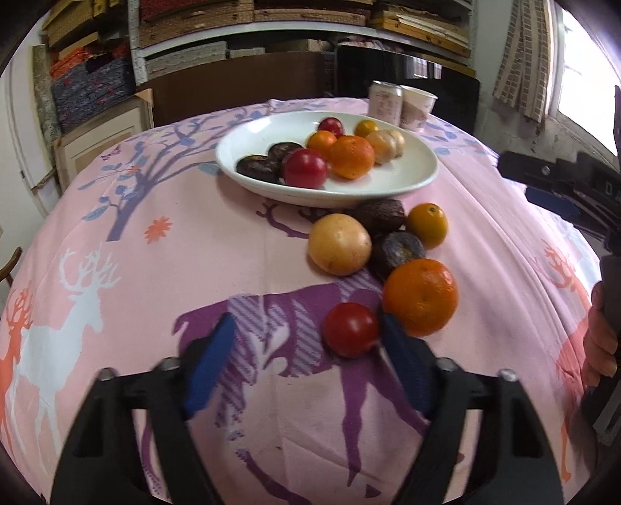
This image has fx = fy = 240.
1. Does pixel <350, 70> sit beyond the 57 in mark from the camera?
yes
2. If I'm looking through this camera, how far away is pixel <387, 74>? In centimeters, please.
around 191.2 cm
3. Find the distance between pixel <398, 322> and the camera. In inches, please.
around 4.1 in
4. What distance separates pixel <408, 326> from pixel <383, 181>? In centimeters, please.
around 17.2 cm
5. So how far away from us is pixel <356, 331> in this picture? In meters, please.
around 0.114 m
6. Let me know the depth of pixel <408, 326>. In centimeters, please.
around 11.7 cm
